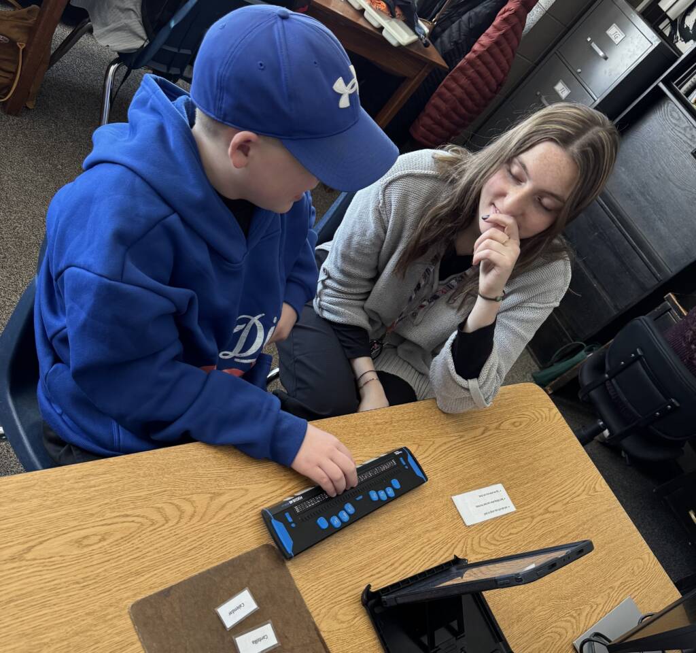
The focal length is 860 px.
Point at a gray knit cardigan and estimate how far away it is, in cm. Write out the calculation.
Pixel: (389, 294)
Edge pixels: (347, 210), (503, 377)
Size in pixels = √((503 − 347)² + (377 − 210)²) = 229 px
Actual size ≈ 41.4 cm
Depth = focal length × actual size / size in pixels = 860 × 41.4 / 229 = 155.5 cm
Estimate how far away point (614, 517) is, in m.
1.374
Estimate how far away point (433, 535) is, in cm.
118.3
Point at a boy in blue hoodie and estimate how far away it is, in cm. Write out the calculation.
Pixel: (202, 249)
Edge pixels: (122, 451), (292, 12)
Size in pixels = √((292 − 122)² + (451 − 12)²) = 471 px
Actual size ≈ 58.2 cm
Depth = focal length × actual size / size in pixels = 860 × 58.2 / 471 = 106.3 cm
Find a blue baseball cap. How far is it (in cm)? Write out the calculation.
Pixel: (291, 92)
Edge pixels: (211, 27), (385, 172)
Size in pixels = √((385 − 211)² + (172 − 27)²) = 226 px
Actual size ≈ 26.6 cm
Depth = focal length × actual size / size in pixels = 860 × 26.6 / 226 = 101.2 cm
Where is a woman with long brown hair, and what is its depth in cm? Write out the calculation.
Pixel: (447, 270)
Edge pixels: (294, 412), (603, 117)
Size in pixels = √((603 − 294)² + (412 − 117)²) = 427 px
Actual size ≈ 75.6 cm
Depth = focal length × actual size / size in pixels = 860 × 75.6 / 427 = 152.3 cm
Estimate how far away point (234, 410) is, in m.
1.109
